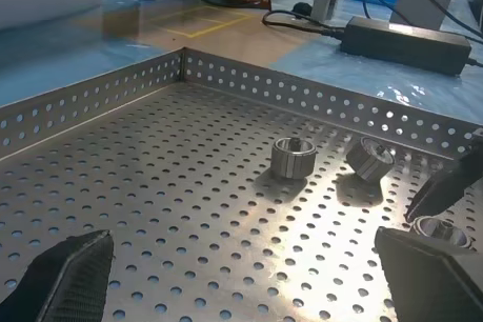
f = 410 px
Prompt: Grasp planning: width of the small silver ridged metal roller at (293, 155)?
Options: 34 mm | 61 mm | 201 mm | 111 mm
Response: 34 mm

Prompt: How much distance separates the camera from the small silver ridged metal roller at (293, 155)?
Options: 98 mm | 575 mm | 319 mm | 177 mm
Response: 319 mm

